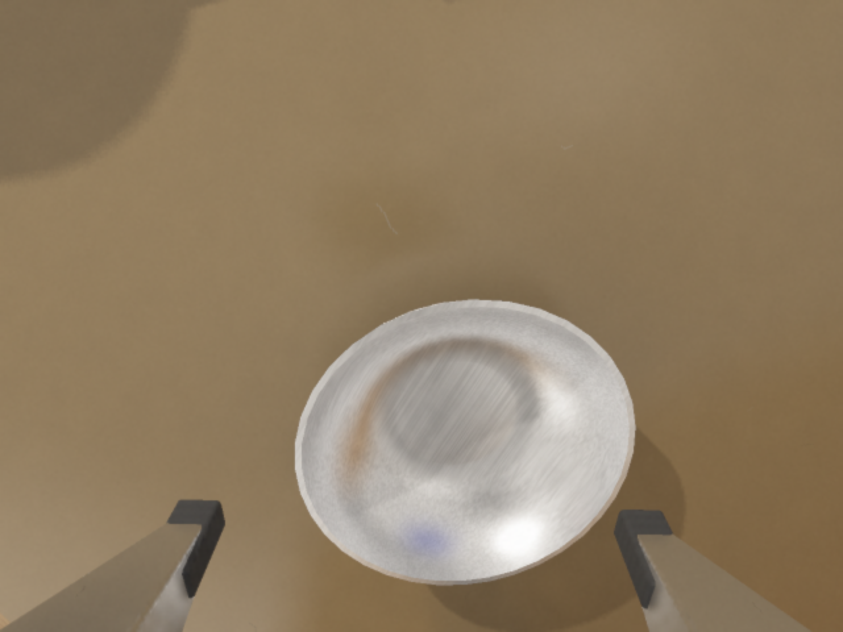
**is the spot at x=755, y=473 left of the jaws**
No

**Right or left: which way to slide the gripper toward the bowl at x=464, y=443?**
In this image, the bowl sits on the gripper's right.

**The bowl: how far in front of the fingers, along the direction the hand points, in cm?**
Depth-wise, along the approach, the bowl lies in front of the fingers by 14.2cm.

